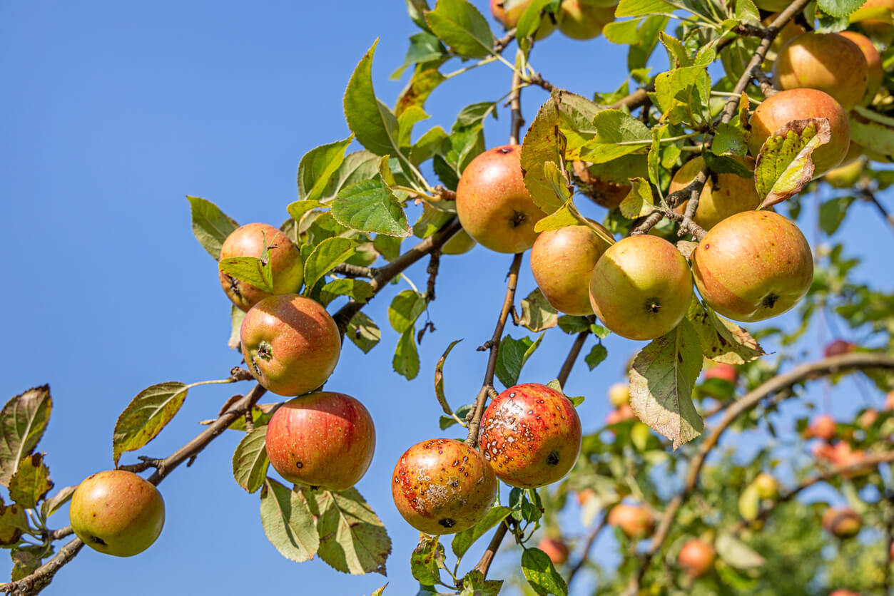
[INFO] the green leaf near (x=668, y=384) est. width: 4cm
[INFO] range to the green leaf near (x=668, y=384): 59cm
